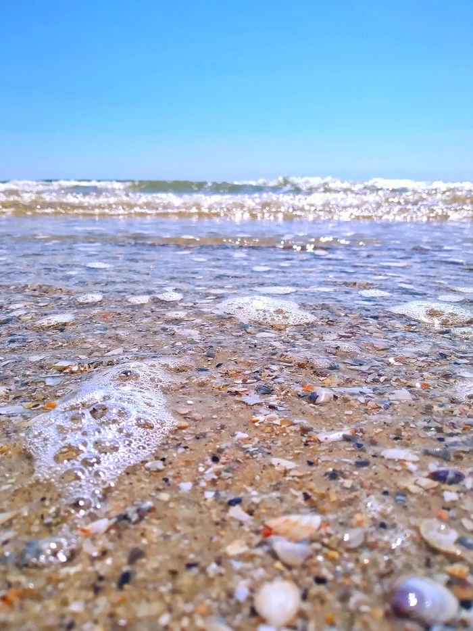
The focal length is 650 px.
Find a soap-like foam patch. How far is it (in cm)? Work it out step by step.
Pixel: (102, 429)
Edges: (41, 479), (168, 375)
Span in pixels = √((168 − 41)² + (479 − 375)²) = 164 px
Real span ≈ 7.6 cm
Depth = focal length × real span ÷ span in pixels = 650 × 7.6 ÷ 164 = 30.1 cm
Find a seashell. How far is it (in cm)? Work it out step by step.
Pixel: (424, 600)
Edges: (392, 592), (458, 610)
Span in pixels = √((458 − 392)² + (610 − 592)²) = 68 px
Real span ≈ 2.2 cm
Depth = focal length × real span ÷ span in pixels = 650 × 2.2 ÷ 68 = 21.0 cm
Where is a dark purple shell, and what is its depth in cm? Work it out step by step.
Pixel: (447, 476)
Edges: (428, 475), (464, 477)
Span in pixels = √((464 − 428)² + (477 − 475)²) = 36 px
Real span ≈ 1.4 cm
Depth = focal length × real span ÷ span in pixels = 650 × 1.4 ÷ 36 = 25.3 cm
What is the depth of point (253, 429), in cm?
30.2
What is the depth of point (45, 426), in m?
0.301
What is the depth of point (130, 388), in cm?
34.2
